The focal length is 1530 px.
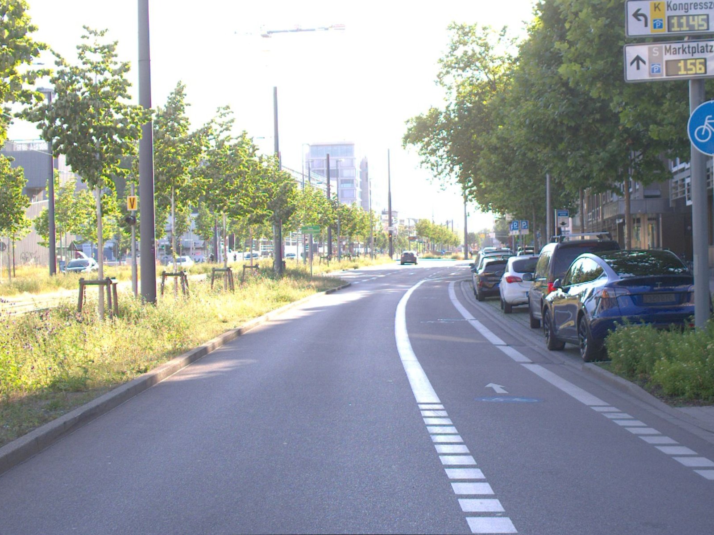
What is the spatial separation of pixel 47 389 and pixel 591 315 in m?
9.74

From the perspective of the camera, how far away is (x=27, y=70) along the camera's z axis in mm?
17541

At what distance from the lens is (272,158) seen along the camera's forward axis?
2339 inches

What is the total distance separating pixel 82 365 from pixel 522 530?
36.6 feet

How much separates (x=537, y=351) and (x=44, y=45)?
11226mm

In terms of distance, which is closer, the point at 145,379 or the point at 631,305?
the point at 145,379

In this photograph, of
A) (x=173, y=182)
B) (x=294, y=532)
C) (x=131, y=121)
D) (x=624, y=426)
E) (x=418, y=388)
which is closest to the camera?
(x=294, y=532)

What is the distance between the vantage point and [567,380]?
19.3 meters

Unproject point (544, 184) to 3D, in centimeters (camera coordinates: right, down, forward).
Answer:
(700, -307, 5722)

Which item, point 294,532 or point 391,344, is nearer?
point 294,532

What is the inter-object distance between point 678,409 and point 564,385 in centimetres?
303

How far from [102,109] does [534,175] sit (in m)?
33.4

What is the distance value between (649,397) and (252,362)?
6946mm

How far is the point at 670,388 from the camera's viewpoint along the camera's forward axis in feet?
57.5

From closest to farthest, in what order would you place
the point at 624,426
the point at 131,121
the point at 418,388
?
the point at 624,426, the point at 418,388, the point at 131,121

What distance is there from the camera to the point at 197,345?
76.3ft

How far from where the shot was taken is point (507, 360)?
919 inches

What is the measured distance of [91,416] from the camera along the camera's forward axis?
13.3 meters

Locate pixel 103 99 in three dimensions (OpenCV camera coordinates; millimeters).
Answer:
(-4395, -2908, 26519)

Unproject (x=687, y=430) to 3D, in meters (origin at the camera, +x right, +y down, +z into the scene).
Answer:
(2.93, 1.43, 13.59)

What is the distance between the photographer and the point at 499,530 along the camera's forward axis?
8.31 m

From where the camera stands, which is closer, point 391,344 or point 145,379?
point 145,379

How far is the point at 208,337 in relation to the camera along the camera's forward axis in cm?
2574
